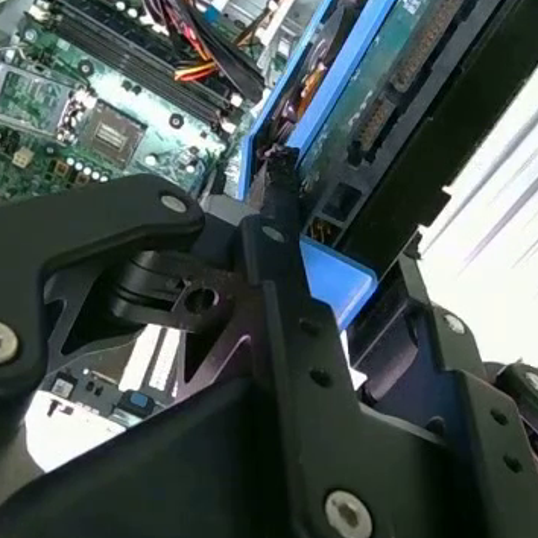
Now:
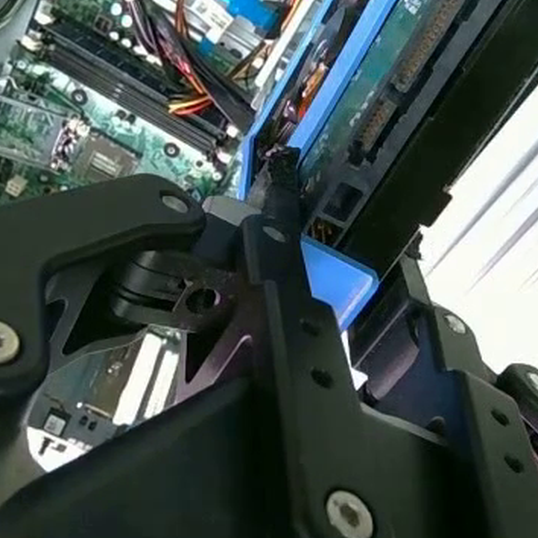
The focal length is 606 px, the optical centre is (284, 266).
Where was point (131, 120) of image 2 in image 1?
[137, 92]
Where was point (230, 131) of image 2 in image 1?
[234, 100]
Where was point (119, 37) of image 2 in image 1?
[125, 7]
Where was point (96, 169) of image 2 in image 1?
[102, 140]
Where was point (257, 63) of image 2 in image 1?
[259, 33]
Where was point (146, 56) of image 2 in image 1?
[152, 26]
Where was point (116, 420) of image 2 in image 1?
[121, 387]
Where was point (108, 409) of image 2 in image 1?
[114, 376]
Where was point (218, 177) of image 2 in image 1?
[222, 148]
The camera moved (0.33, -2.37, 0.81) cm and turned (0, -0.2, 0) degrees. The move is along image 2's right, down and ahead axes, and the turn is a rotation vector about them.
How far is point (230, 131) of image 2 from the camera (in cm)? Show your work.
Match in image 1: (234, 100)
Lens distortion: small
Without the rotation = (234, 100) rotated by (0, 0.2, 0) degrees = (236, 100)
Shift in y = 100 - 131 = -31 px
Pixels from centre = 100 - 266 = -166 px
Depth = (focal length * move down - pixels from centre * move ahead) / shift = (606 * (-2.37) - (-166) * 0.81) / (-31) = (-1436.22 - (-134.46)) / (-31) = -1301.76 / (-31) = 42.0 cm
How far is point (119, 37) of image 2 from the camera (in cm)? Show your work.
Match in image 1: (125, 7)
Lens distortion: small
Without the rotation = (125, 7) rotated by (0, 0.2, 0) degrees = (127, 7)
Shift in y = 7 - 37 = -30 px
Pixels from centre = 7 - 266 = -259 px
Depth = (focal length * move down - pixels from centre * move ahead) / shift = (606 * (-2.37) - (-259) * 0.81) / (-30) = (-1436.22 - (-209.79)) / (-30) = -1226.43 / (-30) = 40.9 cm
